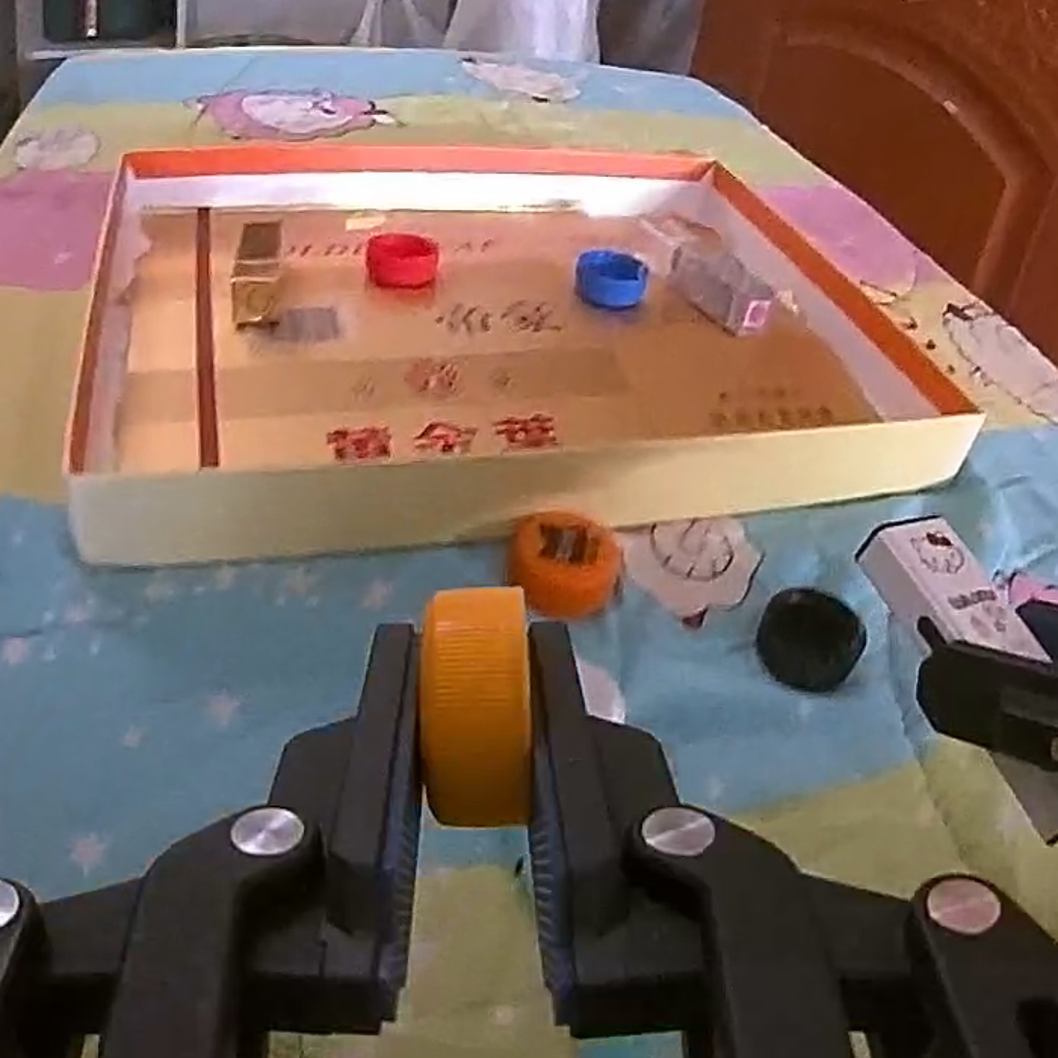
Q: The black cap @ (x=807, y=637) is not as close as the yellow-orange bottle cap @ (x=475, y=747) to which side edge of the photo, left or right?
Options: left | right
A: left
Q: If the yellow-orange bottle cap @ (x=475, y=747) were moved to exactly where the black cap @ (x=807, y=637) is, would it look smaller in the photo?
Options: yes | no
A: yes
Q: Sliding the black cap @ (x=807, y=637) straight sideways out of the frame, which way is the longer trip, left or right?
Options: right | left
A: left
Q: Suppose a laser rangefinder on the camera measures both. Which reflection returns later, the black cap @ (x=807, y=637) or the yellow-orange bottle cap @ (x=475, y=747)?
Options: the black cap | the yellow-orange bottle cap
A: the black cap
